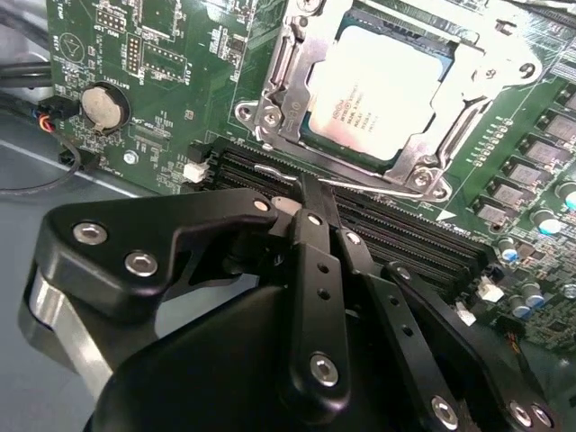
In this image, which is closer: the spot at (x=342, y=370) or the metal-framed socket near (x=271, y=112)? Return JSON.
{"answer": "spot at (x=342, y=370)"}
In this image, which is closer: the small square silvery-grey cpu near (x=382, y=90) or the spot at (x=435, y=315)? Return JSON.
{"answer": "spot at (x=435, y=315)"}
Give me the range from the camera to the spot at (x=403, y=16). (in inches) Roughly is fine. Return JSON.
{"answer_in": 5}
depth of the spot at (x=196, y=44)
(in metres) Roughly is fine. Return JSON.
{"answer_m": 0.15}
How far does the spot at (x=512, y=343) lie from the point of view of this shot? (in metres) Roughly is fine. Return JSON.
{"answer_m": 0.18}
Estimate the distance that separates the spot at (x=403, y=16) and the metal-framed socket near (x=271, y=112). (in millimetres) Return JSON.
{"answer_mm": 61}
